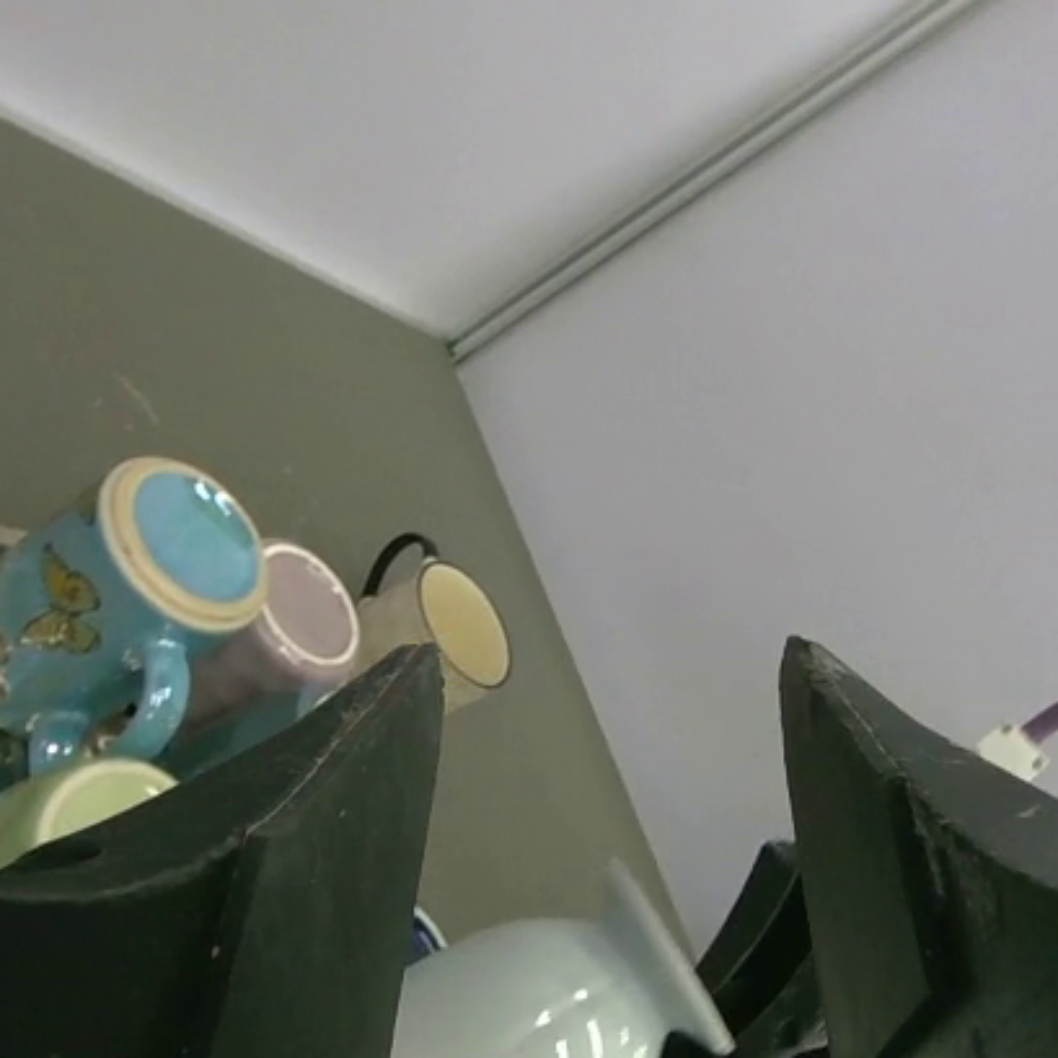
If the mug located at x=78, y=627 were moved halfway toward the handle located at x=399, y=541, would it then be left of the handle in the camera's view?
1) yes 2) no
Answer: 1
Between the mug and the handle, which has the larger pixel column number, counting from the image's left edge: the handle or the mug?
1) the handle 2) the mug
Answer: 1
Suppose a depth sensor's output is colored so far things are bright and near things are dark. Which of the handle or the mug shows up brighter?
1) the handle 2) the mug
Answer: 1
